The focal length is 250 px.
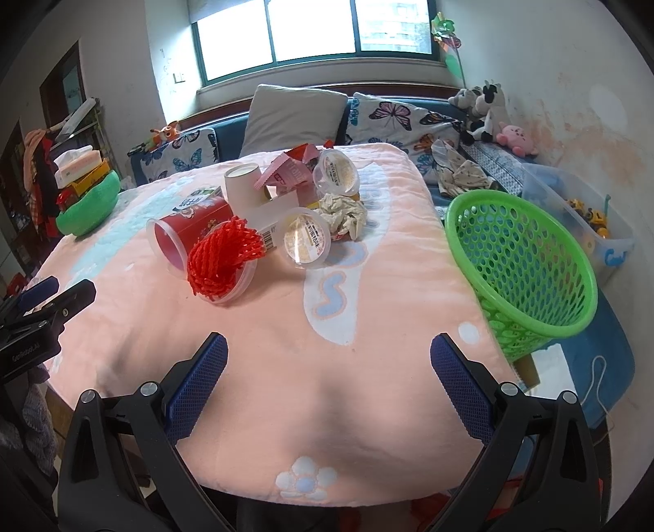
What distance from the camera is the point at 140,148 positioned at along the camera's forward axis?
48.90 inches

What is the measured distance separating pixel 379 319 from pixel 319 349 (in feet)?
0.199

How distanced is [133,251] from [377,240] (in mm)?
439

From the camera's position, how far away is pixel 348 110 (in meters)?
1.133

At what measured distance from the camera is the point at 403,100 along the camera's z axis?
1.132 meters

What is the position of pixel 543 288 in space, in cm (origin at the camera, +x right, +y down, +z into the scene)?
(38.6, 4.5, 33.1)

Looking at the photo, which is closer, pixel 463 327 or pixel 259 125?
pixel 463 327

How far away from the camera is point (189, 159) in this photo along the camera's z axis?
120.3 centimetres

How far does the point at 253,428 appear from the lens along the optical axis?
159 mm

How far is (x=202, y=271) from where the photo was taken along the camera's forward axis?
0.219m

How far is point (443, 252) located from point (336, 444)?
0.232 m

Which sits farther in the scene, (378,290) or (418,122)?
(418,122)

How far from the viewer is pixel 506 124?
2.845 feet

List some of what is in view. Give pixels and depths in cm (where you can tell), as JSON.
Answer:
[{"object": "red net", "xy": [222, 257]}, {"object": "green basket", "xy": [527, 262], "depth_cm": 36.3}, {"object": "clear lid", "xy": [241, 282]}, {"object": "crumpled tissue", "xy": [343, 215], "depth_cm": 29.9}]

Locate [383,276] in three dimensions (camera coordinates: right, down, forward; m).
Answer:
(0.058, 0.014, 0.264)

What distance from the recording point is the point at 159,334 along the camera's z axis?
0.755 feet

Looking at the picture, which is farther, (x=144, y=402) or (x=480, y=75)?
(x=480, y=75)

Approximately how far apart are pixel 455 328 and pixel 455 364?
0.455ft
